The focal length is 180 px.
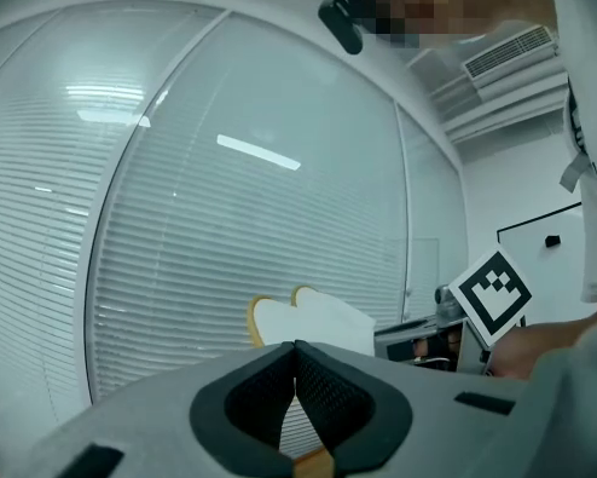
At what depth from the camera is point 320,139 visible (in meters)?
0.63

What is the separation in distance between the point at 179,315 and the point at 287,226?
36.1 centimetres

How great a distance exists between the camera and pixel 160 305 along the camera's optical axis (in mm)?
334

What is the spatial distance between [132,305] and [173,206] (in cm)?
25.2

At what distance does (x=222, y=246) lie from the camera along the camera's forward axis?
426 millimetres

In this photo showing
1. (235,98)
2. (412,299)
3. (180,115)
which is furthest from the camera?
(412,299)

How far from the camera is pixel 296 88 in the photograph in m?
0.62

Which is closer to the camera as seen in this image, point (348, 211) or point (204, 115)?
point (204, 115)

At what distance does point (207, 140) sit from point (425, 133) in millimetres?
1529

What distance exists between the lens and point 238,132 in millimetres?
487

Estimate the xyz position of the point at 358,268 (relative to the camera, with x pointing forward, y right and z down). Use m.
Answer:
(0.622, 0.211, 0.100)

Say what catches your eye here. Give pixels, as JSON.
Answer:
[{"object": "slippers", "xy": [312, 321]}]

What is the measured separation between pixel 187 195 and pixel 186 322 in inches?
12.11

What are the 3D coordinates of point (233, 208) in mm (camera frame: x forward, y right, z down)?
(453, -166, -80)

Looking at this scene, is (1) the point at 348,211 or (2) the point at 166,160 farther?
(1) the point at 348,211

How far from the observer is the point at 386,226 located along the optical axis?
72.5 centimetres

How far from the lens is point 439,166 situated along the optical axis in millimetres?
1180

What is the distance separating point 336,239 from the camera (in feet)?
1.95
